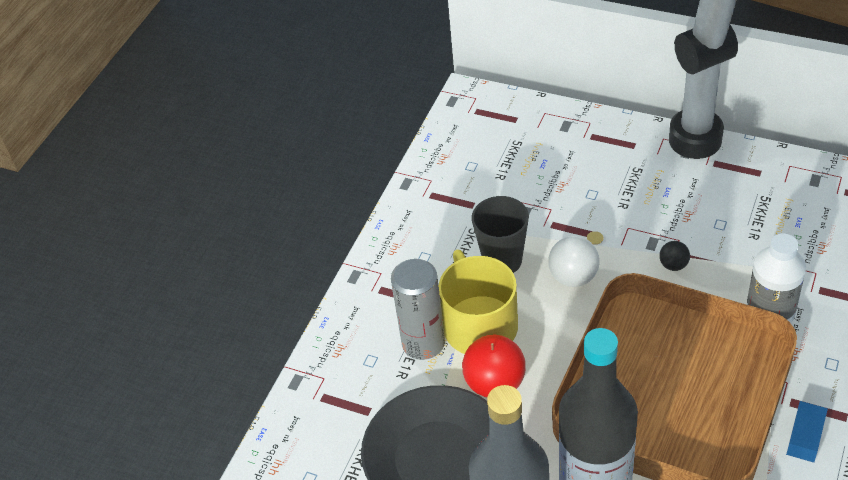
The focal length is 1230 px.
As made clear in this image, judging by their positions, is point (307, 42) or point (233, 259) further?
point (307, 42)

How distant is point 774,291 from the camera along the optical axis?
1.41m

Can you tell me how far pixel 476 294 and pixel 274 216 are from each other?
111.3 cm

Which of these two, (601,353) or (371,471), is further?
(371,471)

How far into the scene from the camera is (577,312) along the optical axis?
4.943ft

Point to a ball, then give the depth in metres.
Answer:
(573, 261), 1.488 metres

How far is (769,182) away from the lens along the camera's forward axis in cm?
161.9

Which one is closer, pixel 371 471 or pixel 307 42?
pixel 371 471

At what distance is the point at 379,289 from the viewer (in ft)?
5.11

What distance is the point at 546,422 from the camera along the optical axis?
140.8 cm

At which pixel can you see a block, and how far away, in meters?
[807, 431], 1.346 meters

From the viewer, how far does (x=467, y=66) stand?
72.41 inches

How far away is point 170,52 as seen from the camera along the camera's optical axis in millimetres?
2947

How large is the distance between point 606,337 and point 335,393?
0.45m

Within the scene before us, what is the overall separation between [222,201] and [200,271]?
19.2 cm

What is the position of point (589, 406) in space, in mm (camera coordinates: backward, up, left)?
(-1155, -156, -155)

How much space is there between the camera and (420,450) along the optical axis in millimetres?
1394

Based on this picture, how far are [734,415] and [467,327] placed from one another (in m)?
0.32

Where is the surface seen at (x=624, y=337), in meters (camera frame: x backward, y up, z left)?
(-1.473, -0.117, -0.240)
